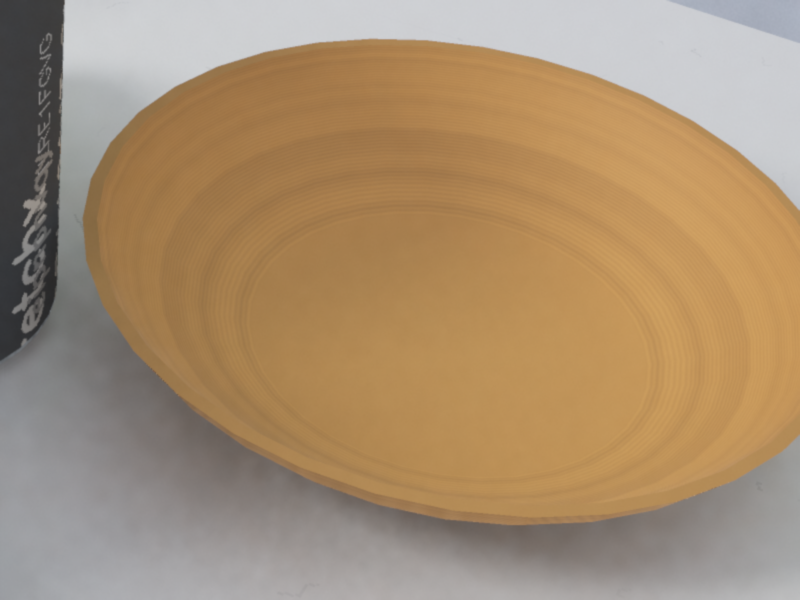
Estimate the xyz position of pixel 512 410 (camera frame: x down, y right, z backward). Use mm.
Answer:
(24, 25, -379)

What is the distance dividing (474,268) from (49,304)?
10.2cm

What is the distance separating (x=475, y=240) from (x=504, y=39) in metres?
0.11

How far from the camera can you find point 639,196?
0.43 m

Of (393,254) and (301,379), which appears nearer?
(301,379)

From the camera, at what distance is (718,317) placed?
402 mm

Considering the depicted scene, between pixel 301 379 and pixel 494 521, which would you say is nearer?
pixel 494 521

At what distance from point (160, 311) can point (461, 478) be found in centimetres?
7.3

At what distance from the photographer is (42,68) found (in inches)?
13.18

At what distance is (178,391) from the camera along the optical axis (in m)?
0.33

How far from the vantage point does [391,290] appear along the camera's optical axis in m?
0.41

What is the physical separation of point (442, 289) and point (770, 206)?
0.262ft

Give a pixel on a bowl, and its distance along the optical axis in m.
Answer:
(455, 279), 0.413 m

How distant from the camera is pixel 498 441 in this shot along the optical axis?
371mm

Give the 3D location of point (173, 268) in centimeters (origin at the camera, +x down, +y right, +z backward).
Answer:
(-0.7, -5.0, -38.5)

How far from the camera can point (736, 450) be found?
0.35 m

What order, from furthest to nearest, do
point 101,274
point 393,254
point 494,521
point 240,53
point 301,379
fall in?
point 240,53 > point 393,254 > point 301,379 > point 101,274 > point 494,521

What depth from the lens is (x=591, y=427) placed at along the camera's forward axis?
379mm
